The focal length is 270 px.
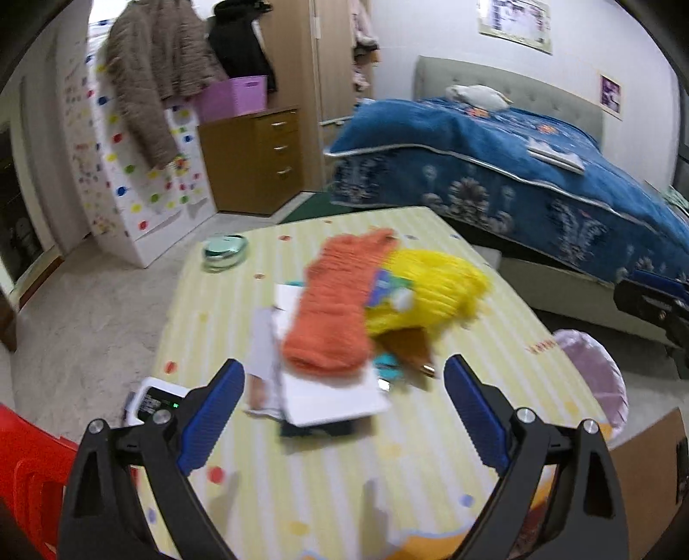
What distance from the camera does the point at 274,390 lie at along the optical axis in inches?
7.99

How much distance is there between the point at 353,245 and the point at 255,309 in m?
0.130

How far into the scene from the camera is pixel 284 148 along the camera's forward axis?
131.6 cm

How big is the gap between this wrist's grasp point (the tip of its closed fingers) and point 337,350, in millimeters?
58

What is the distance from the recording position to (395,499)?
0.465 ft

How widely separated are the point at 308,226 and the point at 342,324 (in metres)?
0.273

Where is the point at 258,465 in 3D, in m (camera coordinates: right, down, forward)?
(-0.065, 0.132, 0.162)

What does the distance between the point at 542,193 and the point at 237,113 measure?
134.9 cm

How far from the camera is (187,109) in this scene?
40.45 inches

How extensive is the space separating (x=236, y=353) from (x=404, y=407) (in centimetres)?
16.6

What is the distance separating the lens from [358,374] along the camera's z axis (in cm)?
19.9

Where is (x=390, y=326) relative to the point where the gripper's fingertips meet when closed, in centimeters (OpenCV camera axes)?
(3.9, -0.6, 8.6)

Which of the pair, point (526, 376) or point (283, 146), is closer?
point (526, 376)

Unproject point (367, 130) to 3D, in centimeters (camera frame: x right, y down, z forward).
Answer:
(4.9, -32.8, 46.8)

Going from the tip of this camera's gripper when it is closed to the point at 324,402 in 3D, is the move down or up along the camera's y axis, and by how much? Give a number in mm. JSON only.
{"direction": "down", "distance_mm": 44}

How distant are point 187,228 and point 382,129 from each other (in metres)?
1.319

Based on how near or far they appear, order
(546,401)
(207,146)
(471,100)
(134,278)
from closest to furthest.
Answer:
(546,401), (134,278), (207,146), (471,100)

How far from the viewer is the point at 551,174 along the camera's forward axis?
39.4cm

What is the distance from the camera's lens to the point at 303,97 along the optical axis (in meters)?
1.215

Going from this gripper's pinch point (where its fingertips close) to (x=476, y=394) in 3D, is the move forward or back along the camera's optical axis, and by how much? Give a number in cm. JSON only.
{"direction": "back", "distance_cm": 5.1}

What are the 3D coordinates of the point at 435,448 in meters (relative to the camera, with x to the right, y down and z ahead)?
(0.070, 0.120, 0.169)

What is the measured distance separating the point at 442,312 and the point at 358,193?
1.581 ft

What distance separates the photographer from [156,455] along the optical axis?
0.152ft

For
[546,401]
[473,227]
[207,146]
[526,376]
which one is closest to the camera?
[546,401]

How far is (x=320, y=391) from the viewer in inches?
7.31

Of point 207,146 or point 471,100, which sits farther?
point 471,100

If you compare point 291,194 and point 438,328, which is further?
point 291,194
